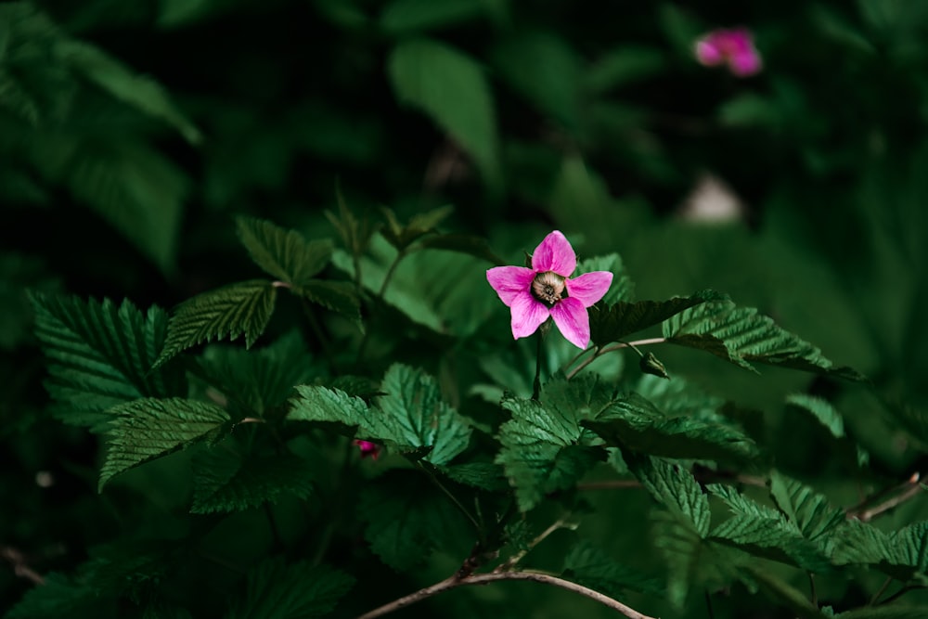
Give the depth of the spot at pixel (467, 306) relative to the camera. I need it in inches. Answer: Depth: 15.8 in.
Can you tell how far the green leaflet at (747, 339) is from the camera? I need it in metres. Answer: Somewhere near 0.313 m.
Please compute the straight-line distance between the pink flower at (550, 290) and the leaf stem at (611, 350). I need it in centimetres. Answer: About 2.9 cm, straight-line.
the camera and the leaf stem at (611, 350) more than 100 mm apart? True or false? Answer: True
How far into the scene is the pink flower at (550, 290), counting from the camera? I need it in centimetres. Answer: 32.0 cm or so.
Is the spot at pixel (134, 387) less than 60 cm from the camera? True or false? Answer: True
